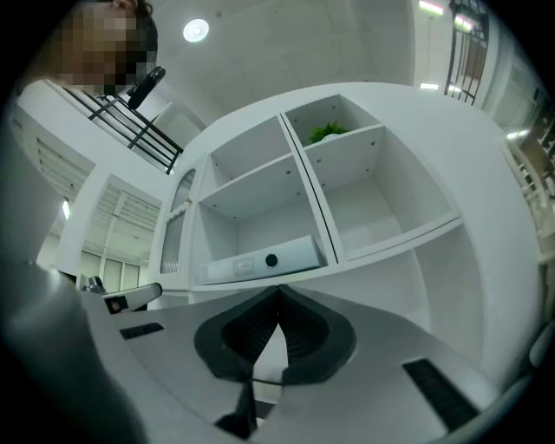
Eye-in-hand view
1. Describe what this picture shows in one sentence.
A wide-angle view from a gripper shows its dark jaws in front of a white shelving unit in a bright room, with a person partly visible at the upper left.
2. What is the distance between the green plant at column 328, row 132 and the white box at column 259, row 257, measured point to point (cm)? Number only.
48.8
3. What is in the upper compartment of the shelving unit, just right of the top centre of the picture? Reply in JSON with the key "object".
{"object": "green plant"}
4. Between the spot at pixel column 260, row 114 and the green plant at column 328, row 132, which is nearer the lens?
green plant at column 328, row 132
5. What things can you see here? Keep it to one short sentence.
I can see a gripper, white shelves, a green plant, a pale binder-like object, ceiling lights, dark railings and part of a person.
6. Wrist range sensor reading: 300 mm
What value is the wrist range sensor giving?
The wrist range sensor reads 300 mm.
